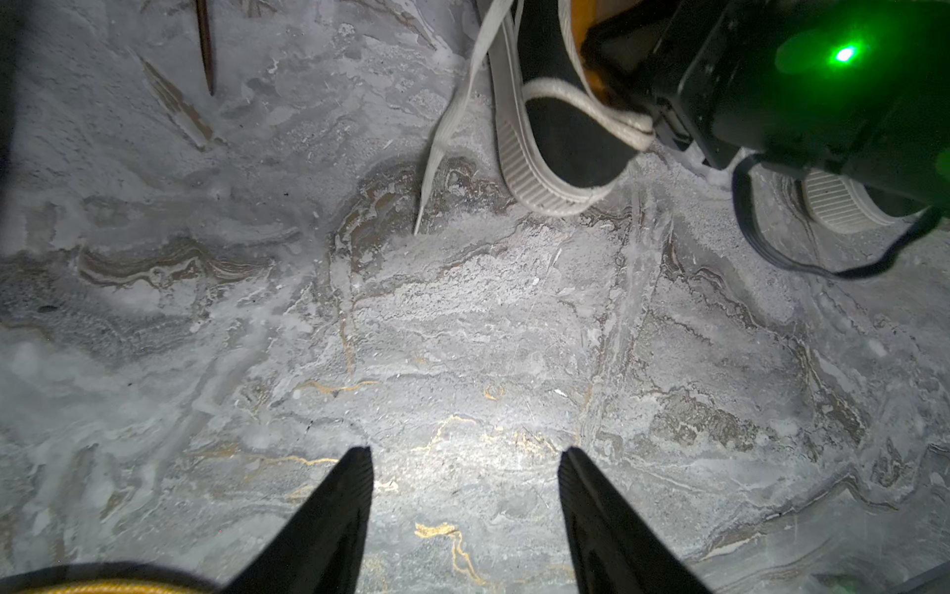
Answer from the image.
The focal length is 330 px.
left-right and up-down from the gripper axis to the sneaker @ 569,141 (mm): 64 to the right and 67 up
TCP approach offset of the sneaker @ 569,141 (mm): 162
